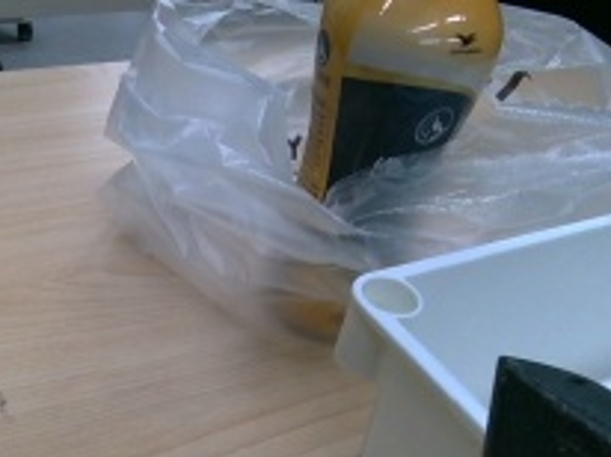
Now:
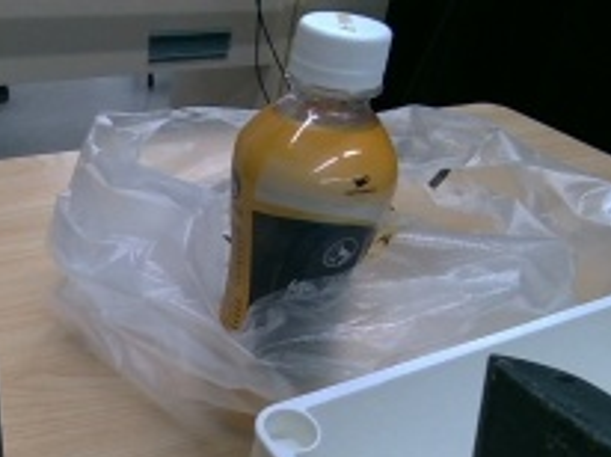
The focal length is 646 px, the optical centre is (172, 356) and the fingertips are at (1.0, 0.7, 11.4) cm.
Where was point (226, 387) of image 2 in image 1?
[311, 262]
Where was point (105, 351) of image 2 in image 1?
[169, 241]
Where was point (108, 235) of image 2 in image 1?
[177, 115]
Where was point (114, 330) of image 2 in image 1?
[184, 211]
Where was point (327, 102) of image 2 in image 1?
out of view
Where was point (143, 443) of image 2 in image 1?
[206, 340]
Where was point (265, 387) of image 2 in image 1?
[355, 261]
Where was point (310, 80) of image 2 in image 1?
out of view
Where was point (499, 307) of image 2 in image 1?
[606, 187]
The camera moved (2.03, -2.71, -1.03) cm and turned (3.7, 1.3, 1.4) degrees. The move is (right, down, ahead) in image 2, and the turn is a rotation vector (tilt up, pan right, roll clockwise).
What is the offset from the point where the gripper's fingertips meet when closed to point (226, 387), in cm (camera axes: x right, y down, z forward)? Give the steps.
In image 1: (311, 262)
Lens distortion: small
Without the rotation = (311, 262) rotated by (-3.7, -1.3, -1.4) degrees = (293, 301)
Shift in y = 301 - 387 = -86 px
Pixels from centre = 301 - 356 = -55 px
Depth = (focal length × move down - pixels from centre × move ahead) / shift = (646 × (-2.71) - (-55) × (-1.03)) / (-86) = (-1750.66 - 56.65) / (-86) = -1807.31 / (-86) = 21.0 cm
Right of the camera = (x - centre x) × depth / focal length = (226 - 172) × 21.0 / 646 = 1.8 cm
Down from the camera = (y - centre y) × depth / focal length = (387 - 356) × 21.0 / 646 = 1.0 cm
From the fingertips = (right, down, depth) - fingertips = (1.8, 1.0, 21.0) - (1.0, 0.7, 11.4) = (0.8, 0.3, 9.6) cm
If I closed now, would that point be between the fingertips? no
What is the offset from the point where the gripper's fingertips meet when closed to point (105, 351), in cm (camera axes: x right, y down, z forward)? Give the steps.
In image 1: (169, 241)
Lens distortion: small
Without the rotation = (169, 241) rotated by (-3.7, -1.3, -1.4) degrees = (152, 284)
Shift in y = 284 - 351 = -67 px
Pixels from centre = 284 - 356 = -72 px
Depth = (focal length × move down - pixels from centre × move ahead) / shift = (646 × (-2.71) - (-72) × (-1.03)) / (-67) = (-1750.66 - 74.16) / (-67) = -1824.82 / (-67) = 27.2 cm
Right of the camera = (x - centre x) × depth / focal length = (105 - 172) × 27.2 / 646 = -2.8 cm
Down from the camera = (y - centre y) × depth / focal length = (351 - 356) × 27.2 / 646 = -0.2 cm
From the fingertips = (right, down, depth) - fingertips = (-2.8, -0.2, 27.2) - (1.0, 0.7, 11.4) = (-3.8, -0.9, 15.8) cm
If I closed now, would that point be between the fingertips? no
